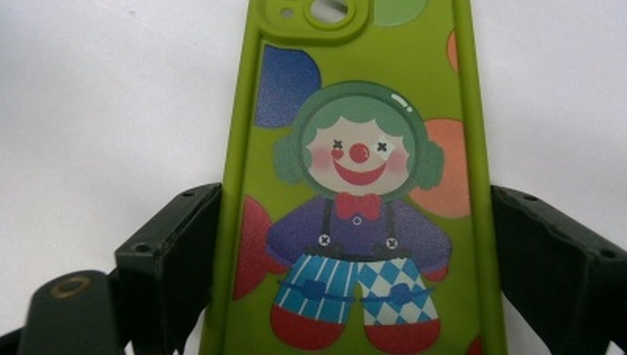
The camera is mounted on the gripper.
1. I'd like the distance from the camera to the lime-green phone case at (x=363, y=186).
83 mm
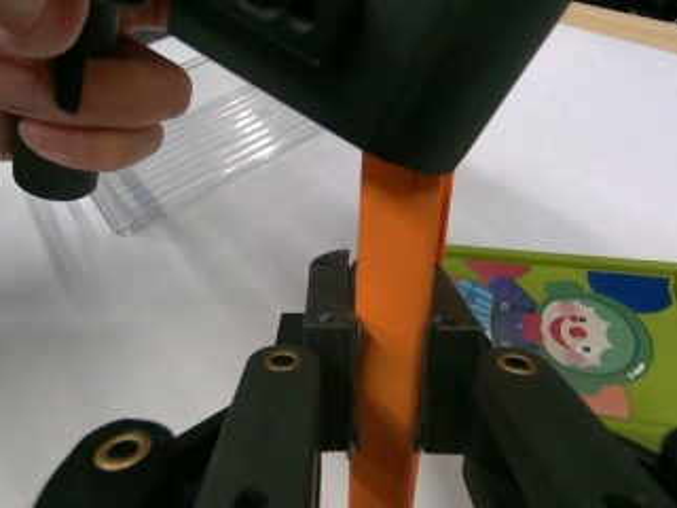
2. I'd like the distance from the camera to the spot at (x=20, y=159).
153 mm
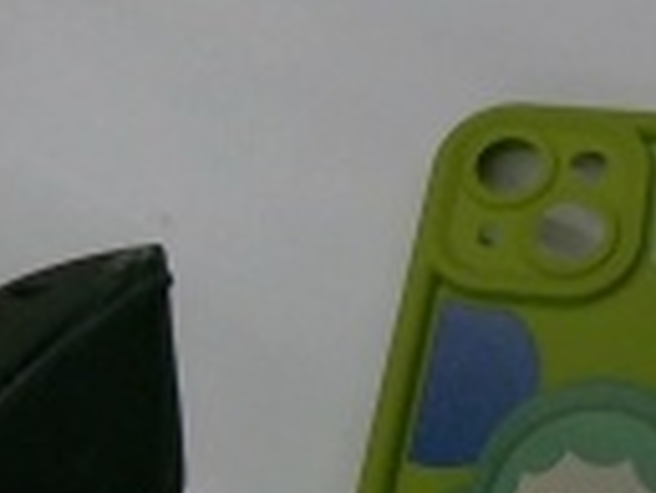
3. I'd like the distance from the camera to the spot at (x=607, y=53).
223 mm
